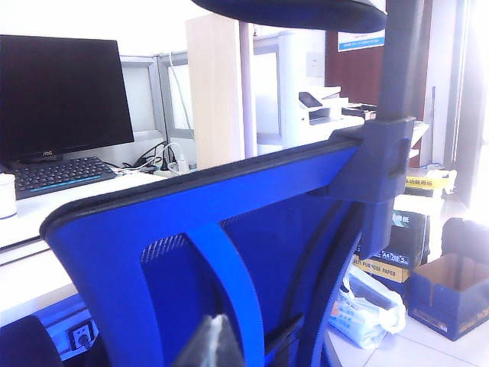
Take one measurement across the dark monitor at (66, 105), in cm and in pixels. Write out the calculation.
Real span ≈ 32.0 cm
Edges: (66, 38), (66, 152)
Span in pixels = 152 - 38 = 114 px
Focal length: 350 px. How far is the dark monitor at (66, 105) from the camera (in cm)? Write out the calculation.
Distance from the camera = focal length × real span / span in pixels = 350 × 32.0 / 114 = 98.2 cm
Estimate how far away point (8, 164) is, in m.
0.975
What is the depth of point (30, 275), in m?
0.620
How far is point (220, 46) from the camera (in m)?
0.952
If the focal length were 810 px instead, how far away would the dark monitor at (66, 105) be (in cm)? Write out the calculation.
Distance from the camera = focal length × real span / span in pixels = 810 × 32.0 / 114 = 227.4 cm
